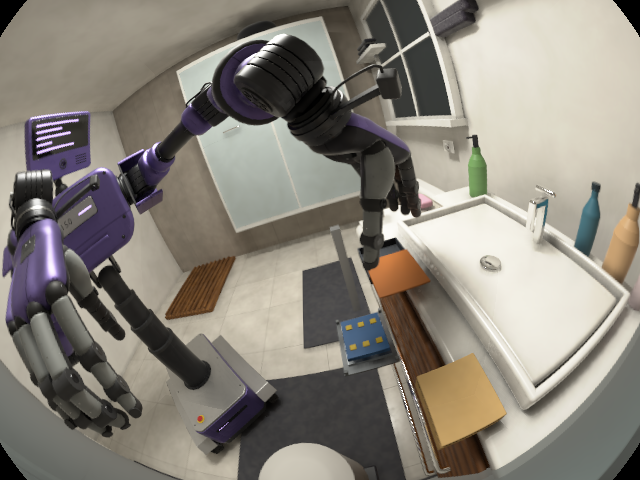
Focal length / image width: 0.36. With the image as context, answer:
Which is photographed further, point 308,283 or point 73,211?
point 308,283

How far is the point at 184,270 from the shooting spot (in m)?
2.940

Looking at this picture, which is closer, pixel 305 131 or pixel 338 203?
pixel 305 131

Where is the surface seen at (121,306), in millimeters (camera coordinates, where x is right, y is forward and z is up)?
(-841, 680, -282)

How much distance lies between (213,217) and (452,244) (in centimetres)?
268.9

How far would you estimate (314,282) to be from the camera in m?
1.939

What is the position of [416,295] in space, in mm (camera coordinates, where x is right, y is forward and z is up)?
(214, 466, -123)

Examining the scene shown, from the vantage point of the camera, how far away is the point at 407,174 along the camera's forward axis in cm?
40.1

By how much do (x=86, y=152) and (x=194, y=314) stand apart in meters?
1.832

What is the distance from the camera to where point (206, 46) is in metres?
1.655

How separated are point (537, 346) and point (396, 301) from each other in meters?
0.470

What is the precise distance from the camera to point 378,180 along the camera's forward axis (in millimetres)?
313

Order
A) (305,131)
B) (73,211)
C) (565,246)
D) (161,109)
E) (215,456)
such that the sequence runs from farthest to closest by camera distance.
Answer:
(161,109)
(215,456)
(73,211)
(565,246)
(305,131)

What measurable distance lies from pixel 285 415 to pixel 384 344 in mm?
1007

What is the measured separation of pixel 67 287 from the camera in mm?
138

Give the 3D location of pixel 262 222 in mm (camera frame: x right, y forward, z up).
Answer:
(-587, 2277, 179)

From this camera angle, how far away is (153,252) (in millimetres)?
2425

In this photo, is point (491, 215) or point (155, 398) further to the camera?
point (155, 398)

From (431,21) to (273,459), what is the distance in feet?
6.575

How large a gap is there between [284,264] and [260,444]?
175.5 centimetres

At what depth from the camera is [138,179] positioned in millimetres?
680

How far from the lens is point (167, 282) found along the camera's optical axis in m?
2.553

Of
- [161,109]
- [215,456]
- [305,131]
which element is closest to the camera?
[305,131]
